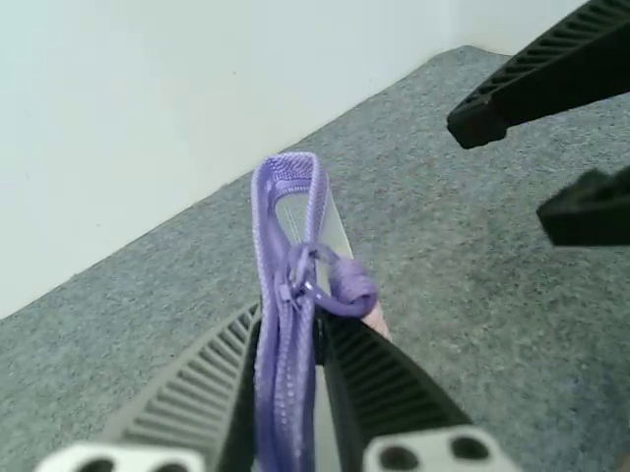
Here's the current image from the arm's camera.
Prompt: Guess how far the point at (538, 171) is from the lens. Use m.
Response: 0.465 m.

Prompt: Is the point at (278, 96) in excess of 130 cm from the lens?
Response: No.

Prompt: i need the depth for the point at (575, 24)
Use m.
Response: 0.133 m.

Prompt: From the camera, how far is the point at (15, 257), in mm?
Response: 475 mm.

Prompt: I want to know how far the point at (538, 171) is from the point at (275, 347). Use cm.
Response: 44.6 cm.

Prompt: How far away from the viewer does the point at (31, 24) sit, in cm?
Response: 41.5 cm.

